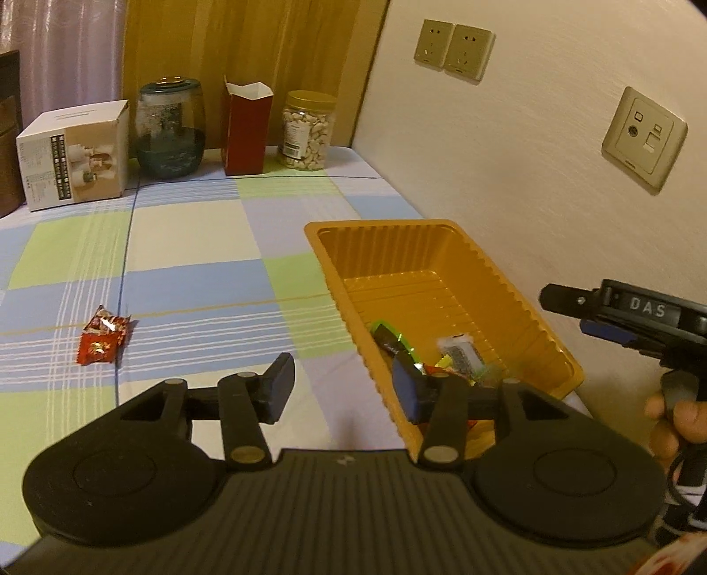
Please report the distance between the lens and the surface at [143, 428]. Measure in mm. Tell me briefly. That's 61 mm.
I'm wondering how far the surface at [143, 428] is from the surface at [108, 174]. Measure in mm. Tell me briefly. Close to 501 mm.
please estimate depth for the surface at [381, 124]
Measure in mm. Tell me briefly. Around 633 mm.
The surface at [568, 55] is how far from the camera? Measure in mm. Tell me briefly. Looks like 261 mm.
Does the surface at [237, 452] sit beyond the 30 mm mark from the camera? Yes
